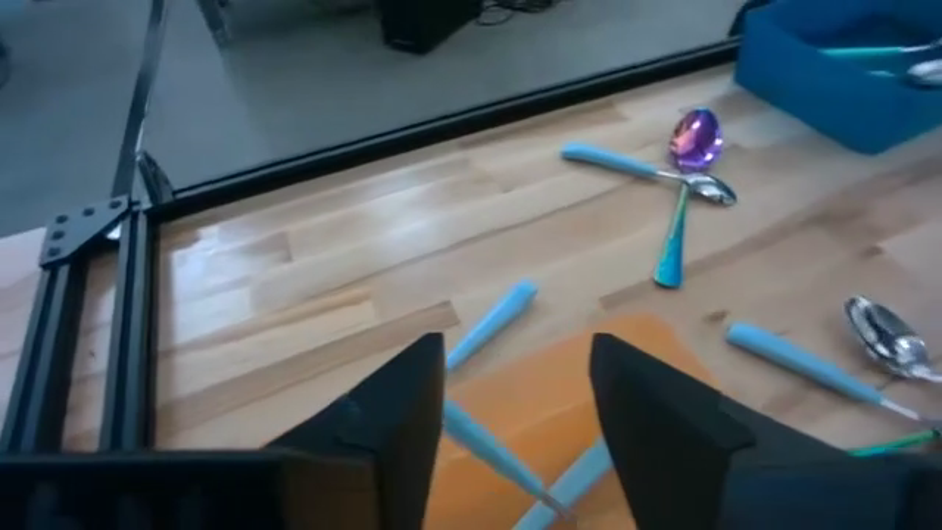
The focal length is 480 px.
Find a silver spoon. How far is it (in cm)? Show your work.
Location: (898, 351)
Edge pixels: (875, 360), (908, 327)
Size in the image = √((908 − 875)² + (360 − 327)²) = 47 px
Actual size ≈ 2.9 cm
Distance from the camera = focal length × actual size ÷ size in the image = 480 × 2.9 ÷ 47 = 29.6 cm
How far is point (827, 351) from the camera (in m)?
0.31
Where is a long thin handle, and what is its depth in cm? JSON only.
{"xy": [668, 273], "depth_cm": 35.0}
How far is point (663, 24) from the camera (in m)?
2.50
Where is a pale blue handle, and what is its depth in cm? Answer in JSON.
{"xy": [751, 337], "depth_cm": 30.6}
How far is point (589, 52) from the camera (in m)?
2.33
